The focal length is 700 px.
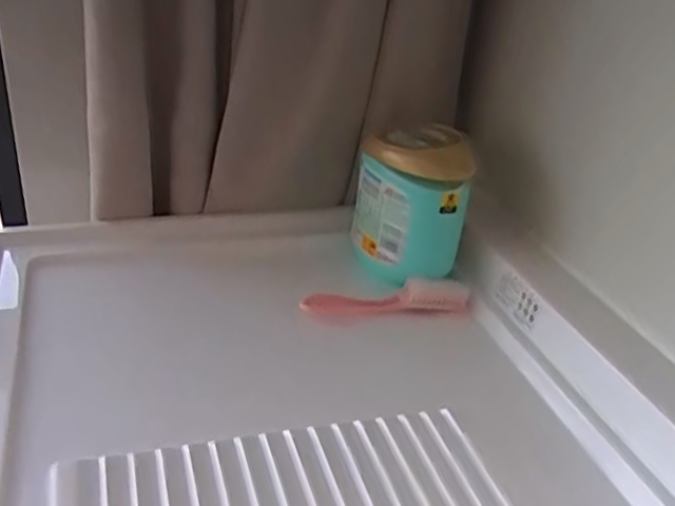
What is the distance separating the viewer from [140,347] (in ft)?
3.031

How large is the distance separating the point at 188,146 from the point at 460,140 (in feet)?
1.115

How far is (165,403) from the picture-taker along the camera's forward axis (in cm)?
95.5

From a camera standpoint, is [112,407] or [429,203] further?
[112,407]

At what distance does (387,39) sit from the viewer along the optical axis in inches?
34.28

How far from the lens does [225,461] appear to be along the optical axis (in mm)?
594

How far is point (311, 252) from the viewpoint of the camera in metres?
0.966

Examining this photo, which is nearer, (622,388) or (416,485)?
(416,485)

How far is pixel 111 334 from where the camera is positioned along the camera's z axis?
947mm

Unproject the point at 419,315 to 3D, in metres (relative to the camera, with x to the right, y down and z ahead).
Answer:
(0.093, 0.071, 0.797)

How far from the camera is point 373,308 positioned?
2.607 feet

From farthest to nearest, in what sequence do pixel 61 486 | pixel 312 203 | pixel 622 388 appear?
pixel 312 203, pixel 622 388, pixel 61 486

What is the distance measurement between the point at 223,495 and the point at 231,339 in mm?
279

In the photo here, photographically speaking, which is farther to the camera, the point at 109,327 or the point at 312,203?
the point at 312,203

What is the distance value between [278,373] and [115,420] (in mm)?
314

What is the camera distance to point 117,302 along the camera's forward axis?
2.926ft

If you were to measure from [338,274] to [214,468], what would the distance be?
419 millimetres

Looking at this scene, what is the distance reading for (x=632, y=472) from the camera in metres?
0.785

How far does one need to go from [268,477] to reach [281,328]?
9.53 inches

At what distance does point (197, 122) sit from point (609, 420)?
0.599 meters

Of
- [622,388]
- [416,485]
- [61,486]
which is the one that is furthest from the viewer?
[622,388]

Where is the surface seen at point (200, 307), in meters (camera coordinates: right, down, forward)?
(-0.169, 0.067, 0.870)

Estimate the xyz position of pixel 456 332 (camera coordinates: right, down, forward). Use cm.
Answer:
(13.5, 9.1, 80.0)
